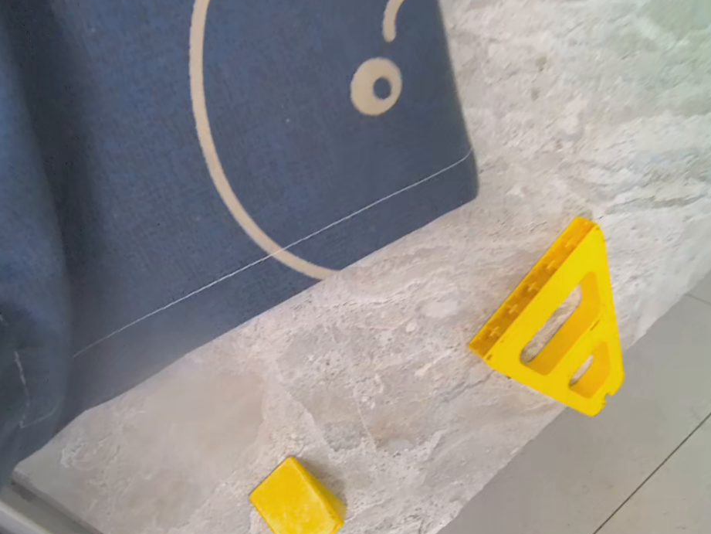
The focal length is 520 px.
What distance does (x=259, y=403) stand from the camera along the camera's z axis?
249mm

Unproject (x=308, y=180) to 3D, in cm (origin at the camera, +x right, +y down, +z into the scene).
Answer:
(-1.8, -3.1, 20.4)

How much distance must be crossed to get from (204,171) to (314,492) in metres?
0.163

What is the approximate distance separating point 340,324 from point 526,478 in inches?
9.35

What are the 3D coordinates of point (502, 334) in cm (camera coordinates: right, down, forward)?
(8.2, 3.5, 28.7)

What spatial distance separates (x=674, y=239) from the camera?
35.6 centimetres

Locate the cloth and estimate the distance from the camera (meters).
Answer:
(3, 59), 0.138 meters

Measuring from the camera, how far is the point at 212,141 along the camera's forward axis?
18.7 cm

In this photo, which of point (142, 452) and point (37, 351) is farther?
point (142, 452)

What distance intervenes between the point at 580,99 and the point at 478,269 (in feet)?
0.327

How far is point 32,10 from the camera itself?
0.151m

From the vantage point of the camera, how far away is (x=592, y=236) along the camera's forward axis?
292 millimetres

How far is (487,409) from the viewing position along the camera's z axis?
1.075 feet

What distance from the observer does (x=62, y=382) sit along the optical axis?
7.19 inches

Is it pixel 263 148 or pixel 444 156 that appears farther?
pixel 444 156

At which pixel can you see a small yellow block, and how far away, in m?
(299, 511), 0.266 m

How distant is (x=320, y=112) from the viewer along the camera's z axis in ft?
0.647

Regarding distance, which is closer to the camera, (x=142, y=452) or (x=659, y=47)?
(x=142, y=452)

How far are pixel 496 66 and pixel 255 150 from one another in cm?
12.4
